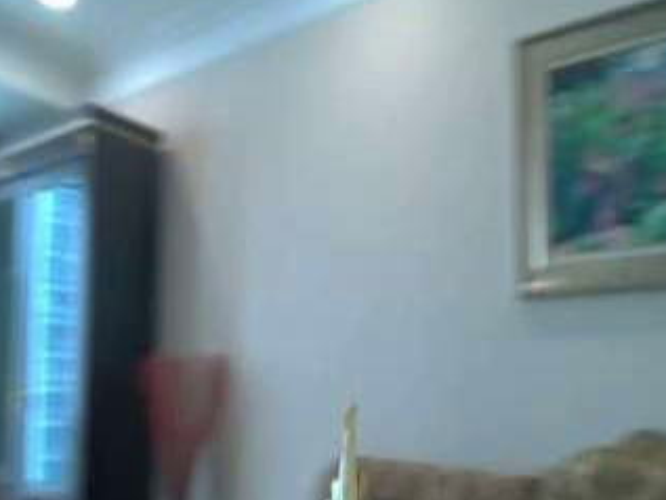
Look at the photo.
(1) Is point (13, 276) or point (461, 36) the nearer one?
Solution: point (461, 36)
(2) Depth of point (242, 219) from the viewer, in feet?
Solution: 10.0
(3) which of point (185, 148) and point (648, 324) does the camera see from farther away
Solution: point (185, 148)
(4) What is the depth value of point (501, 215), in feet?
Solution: 7.7
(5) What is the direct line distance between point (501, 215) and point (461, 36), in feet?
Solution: 1.7
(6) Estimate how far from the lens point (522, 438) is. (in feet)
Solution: 7.2
